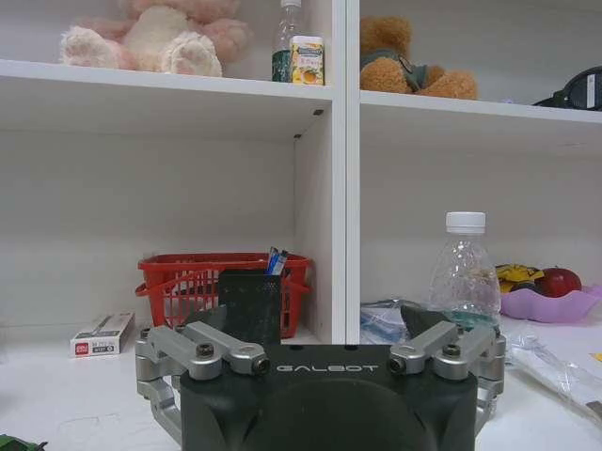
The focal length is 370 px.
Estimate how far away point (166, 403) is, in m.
0.16
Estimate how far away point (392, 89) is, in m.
0.50
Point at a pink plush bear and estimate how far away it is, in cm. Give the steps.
Position in the image: (157, 37)
Endpoints: (63, 38), (250, 38)
Apparent size = 250 - 63 = 187 px
Actual size ≈ 25.1 cm
Depth = focal length * actual size / apparent size = 370 * 25.1 / 187 = 49.7 cm
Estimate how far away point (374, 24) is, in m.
0.63
